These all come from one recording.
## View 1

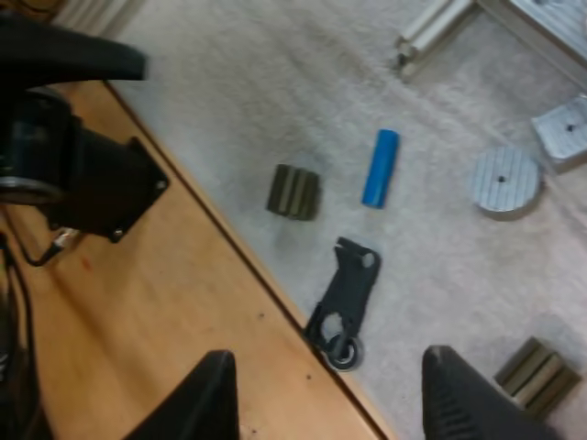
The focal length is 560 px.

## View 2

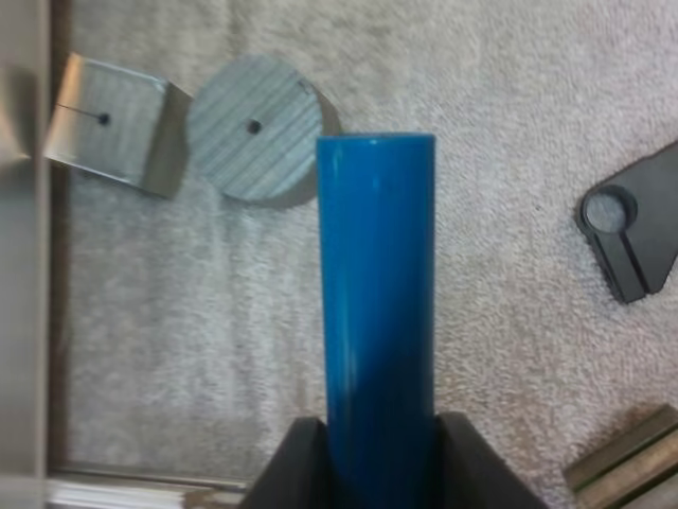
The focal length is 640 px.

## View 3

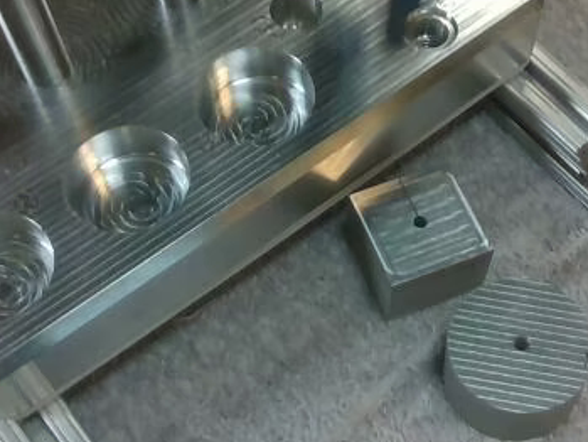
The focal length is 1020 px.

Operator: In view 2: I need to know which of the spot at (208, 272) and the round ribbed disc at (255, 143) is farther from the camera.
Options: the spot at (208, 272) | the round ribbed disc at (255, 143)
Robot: the spot at (208, 272)
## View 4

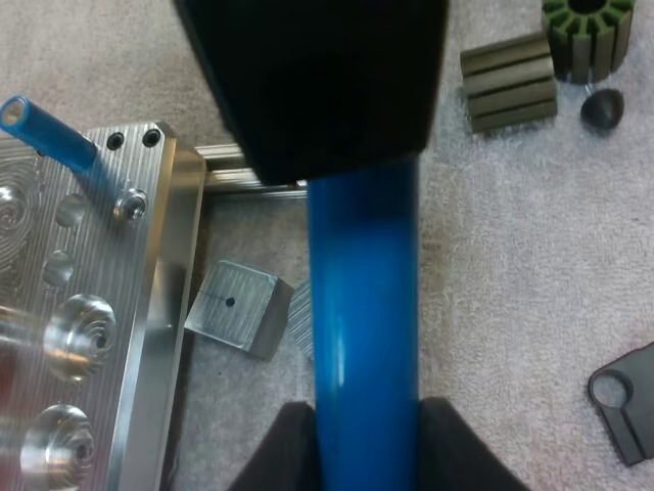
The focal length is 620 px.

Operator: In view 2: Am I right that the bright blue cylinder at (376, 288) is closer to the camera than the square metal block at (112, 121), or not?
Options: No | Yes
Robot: Yes
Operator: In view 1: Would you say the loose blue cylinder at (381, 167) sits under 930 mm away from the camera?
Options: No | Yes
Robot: Yes
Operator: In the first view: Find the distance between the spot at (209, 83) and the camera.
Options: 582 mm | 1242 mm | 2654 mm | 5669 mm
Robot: 582 mm
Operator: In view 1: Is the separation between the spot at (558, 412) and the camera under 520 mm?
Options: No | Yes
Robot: Yes
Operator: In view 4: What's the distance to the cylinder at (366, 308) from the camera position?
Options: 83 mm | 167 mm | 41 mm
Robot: 83 mm
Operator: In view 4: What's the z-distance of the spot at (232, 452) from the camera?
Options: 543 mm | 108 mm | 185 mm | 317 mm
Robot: 317 mm
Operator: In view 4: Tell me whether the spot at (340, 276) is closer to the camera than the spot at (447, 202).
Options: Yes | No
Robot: Yes
